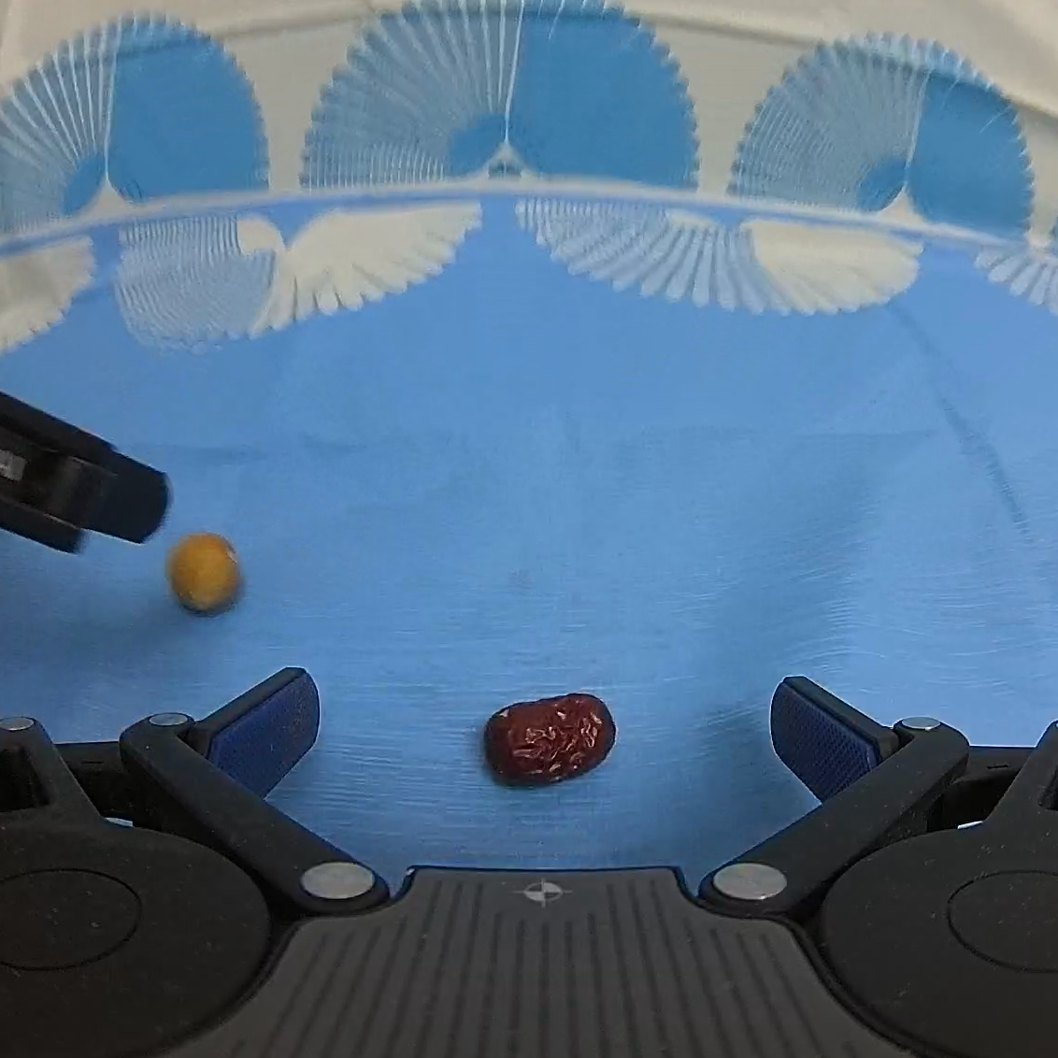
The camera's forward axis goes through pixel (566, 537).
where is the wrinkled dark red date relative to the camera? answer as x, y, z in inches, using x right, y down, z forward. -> 0.1, 2.1, 6.4
